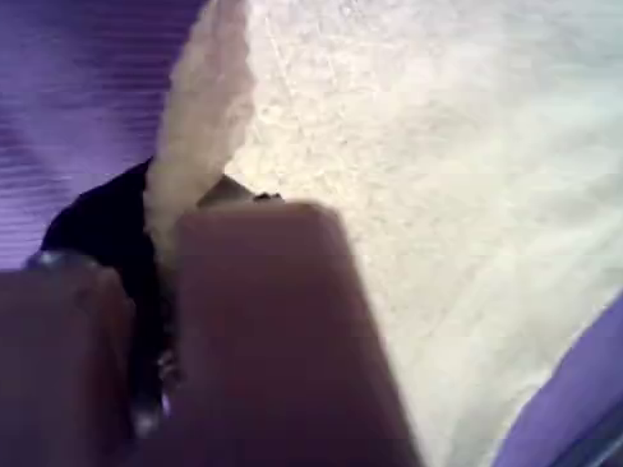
The spot at (0,156) has a depth from the camera of 9.3 centimetres.
From where the picture was taken, the spot at (12,103) is about 9.0 centimetres away.
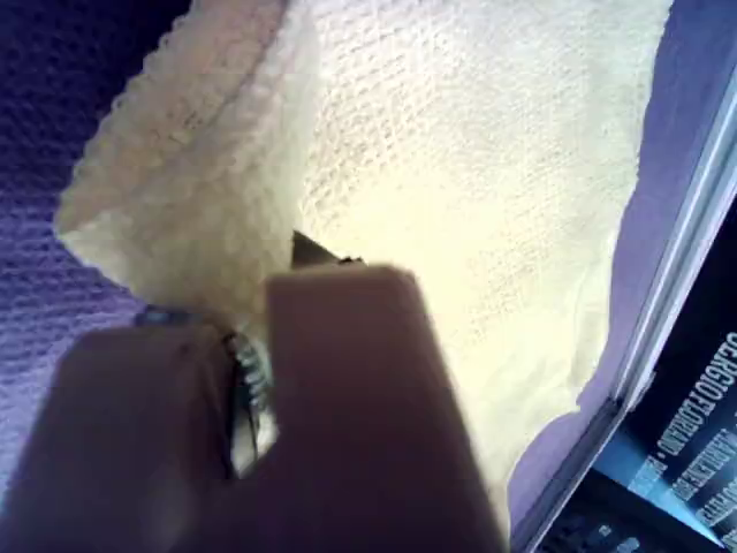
The spot at (670,522) has a depth from the camera of 93.1 centimetres.
From where the picture was taken, the spot at (595,507) is about 95.8 centimetres away.
